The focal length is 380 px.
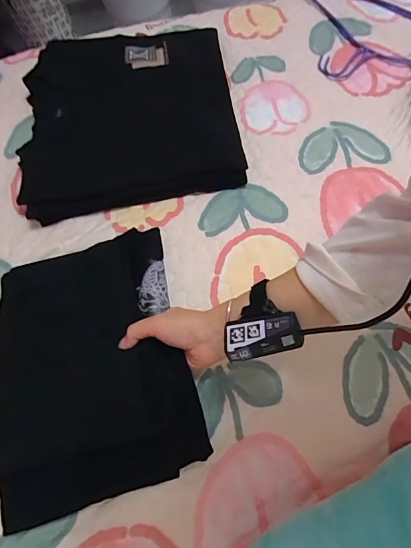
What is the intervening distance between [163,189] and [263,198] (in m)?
0.15

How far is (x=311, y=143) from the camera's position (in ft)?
1.90

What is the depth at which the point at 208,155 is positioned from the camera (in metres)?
0.53

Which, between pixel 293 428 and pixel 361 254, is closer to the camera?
pixel 361 254

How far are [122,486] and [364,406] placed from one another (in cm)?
27.5

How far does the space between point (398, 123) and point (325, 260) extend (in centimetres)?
37.4

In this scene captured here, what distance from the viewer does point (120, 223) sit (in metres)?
0.56

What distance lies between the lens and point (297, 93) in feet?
2.01

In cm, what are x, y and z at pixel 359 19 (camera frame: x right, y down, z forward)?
(31.0, -51.2, 66.6)

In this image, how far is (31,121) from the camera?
63.1 centimetres

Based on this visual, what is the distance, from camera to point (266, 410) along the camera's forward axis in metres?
0.46

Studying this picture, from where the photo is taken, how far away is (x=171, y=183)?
0.55m

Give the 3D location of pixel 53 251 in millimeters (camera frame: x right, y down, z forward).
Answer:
(-213, -38, 555)

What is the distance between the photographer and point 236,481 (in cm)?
44.4

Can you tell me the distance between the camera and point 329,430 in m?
0.45

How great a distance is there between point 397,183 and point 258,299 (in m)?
0.32

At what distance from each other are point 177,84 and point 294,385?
480mm

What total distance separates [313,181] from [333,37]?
335 millimetres

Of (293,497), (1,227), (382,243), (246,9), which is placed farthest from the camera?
(246,9)

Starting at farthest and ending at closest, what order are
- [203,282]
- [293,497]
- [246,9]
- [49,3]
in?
[49,3], [246,9], [203,282], [293,497]

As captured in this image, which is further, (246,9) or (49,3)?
(49,3)

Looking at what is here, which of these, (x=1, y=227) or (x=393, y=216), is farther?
(x=1, y=227)

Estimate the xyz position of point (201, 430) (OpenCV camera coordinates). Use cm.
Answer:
(-0.1, 16.2, 44.4)
